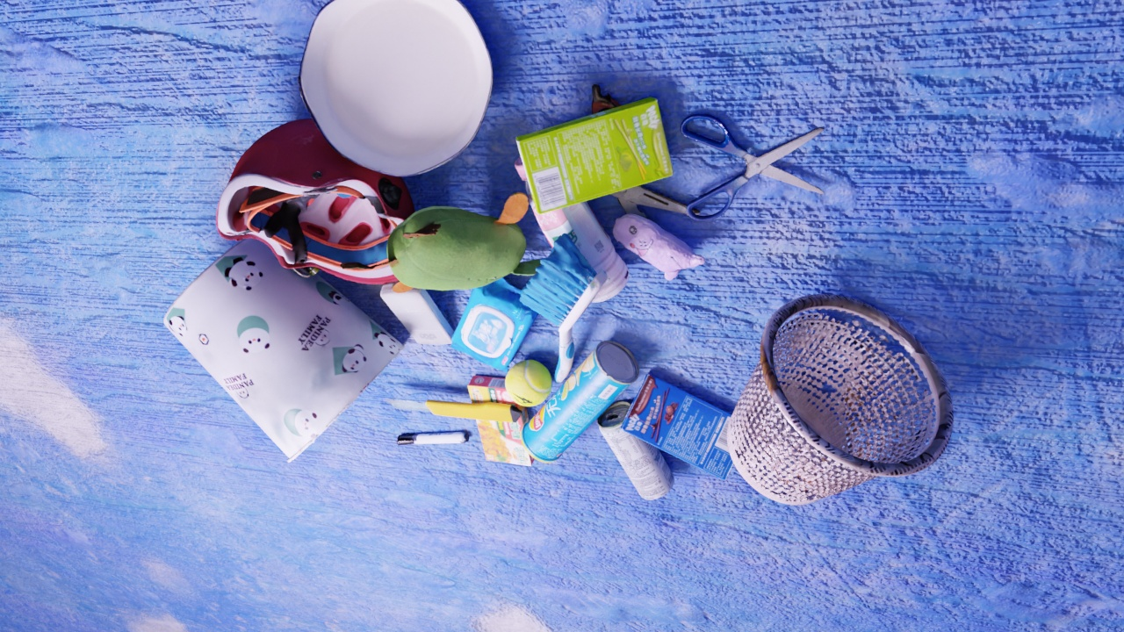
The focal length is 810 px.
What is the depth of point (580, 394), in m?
1.087
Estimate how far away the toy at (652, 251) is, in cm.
94.7
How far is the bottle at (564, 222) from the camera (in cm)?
94.7
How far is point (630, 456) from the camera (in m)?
1.124
